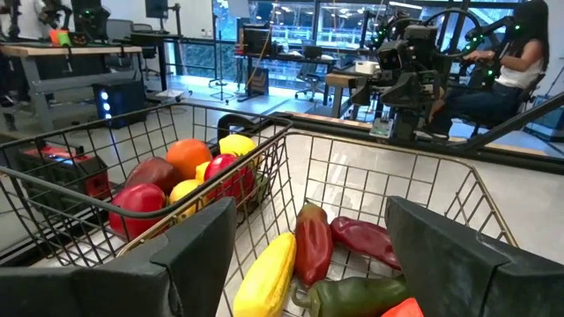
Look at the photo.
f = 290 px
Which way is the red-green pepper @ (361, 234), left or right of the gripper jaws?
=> right
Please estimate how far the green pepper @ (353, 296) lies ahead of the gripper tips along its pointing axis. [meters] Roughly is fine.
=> 0.10 meters
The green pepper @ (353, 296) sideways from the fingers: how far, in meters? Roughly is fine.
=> 0.05 meters right
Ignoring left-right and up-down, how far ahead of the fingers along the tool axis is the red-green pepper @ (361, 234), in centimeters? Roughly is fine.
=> 19 centimeters
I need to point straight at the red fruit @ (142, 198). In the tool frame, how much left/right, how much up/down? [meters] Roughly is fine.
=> 0.17 meters left and 0.10 meters down
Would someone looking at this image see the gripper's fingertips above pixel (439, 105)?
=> no
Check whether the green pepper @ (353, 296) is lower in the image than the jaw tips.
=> yes
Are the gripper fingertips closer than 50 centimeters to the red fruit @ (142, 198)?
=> yes
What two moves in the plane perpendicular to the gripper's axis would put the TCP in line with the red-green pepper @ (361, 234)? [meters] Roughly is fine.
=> 0.08 meters right and 0.14 meters down
